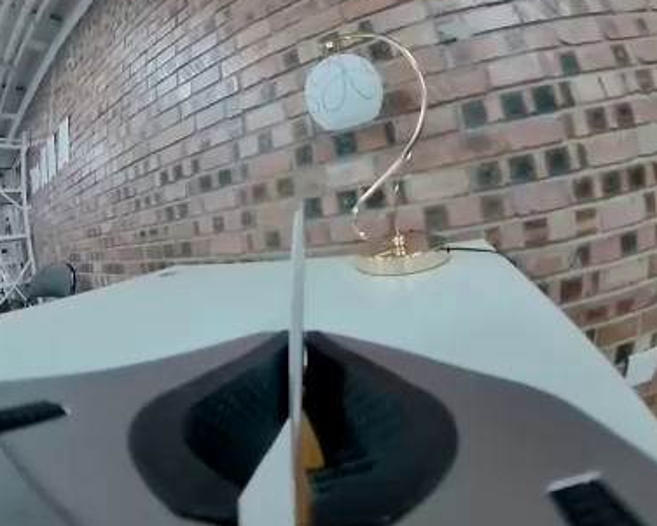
From the viewpoint of this photo, the point at x=401, y=20 is 39.6 cm away.
The z-distance from the camera to the point at x=142, y=304 is 39.1 cm.
Looking at the point at x=332, y=91 and the point at x=158, y=341, the one further back is the point at x=332, y=91.
Measured in 3D, the distance from the point at x=158, y=341 to the point at x=401, y=20 is 69.8 cm.
The distance of the point at x=142, y=304 from the point at x=502, y=86 is about 76.8 cm.
A string stretched from the point at x=388, y=41 to the point at x=332, y=91 would measure 24.2 cm.
As for the point at x=259, y=306 and the point at x=388, y=41, the farther away is the point at x=388, y=41.
